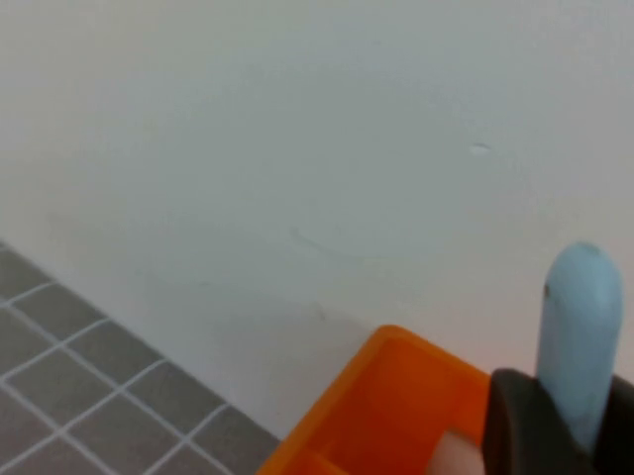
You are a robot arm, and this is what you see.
(1) Find the distance between the fork at x=578, y=327 and the camera. Tell me briefly.
Solution: The fork at x=578, y=327 sits about 11.1 centimetres away.
(2) Find the distance between the surface at x=42, y=372 and the camera. Tell me briefly.
Solution: The surface at x=42, y=372 sits about 32.3 centimetres away.
(3) Find the distance between the surface at x=431, y=311 and the camera. Tell me briefly.
Solution: The surface at x=431, y=311 sits about 27.6 centimetres away.
(4) Find the distance between the surface at x=206, y=218 and the camera. Tell me briefly.
Solution: The surface at x=206, y=218 sits about 32.5 centimetres away.
